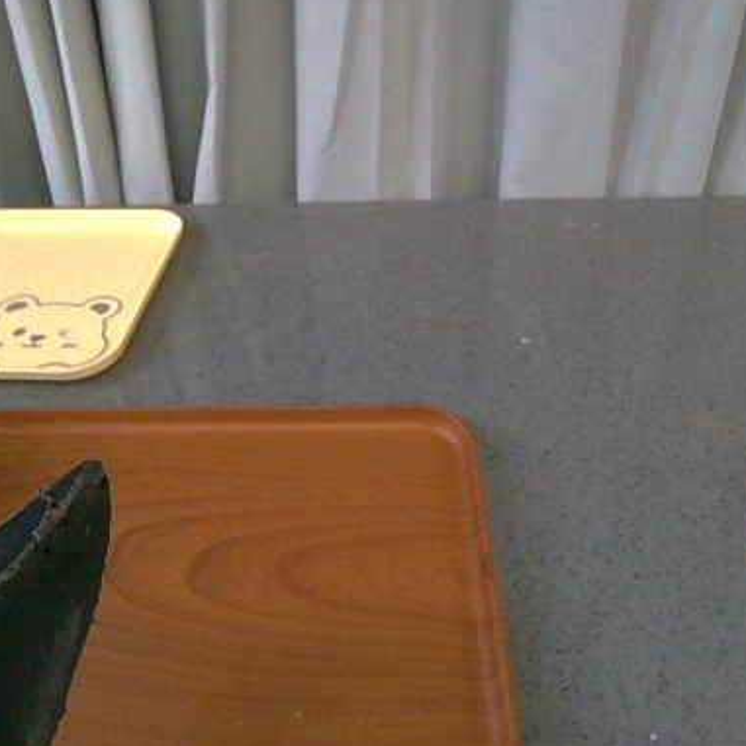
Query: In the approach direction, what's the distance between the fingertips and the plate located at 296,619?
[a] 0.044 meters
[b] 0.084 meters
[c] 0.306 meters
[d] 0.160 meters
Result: d
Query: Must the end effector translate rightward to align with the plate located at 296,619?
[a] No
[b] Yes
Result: a
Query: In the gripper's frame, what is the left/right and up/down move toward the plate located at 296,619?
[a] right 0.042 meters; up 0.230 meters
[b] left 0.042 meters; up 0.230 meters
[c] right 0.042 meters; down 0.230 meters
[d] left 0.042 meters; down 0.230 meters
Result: d
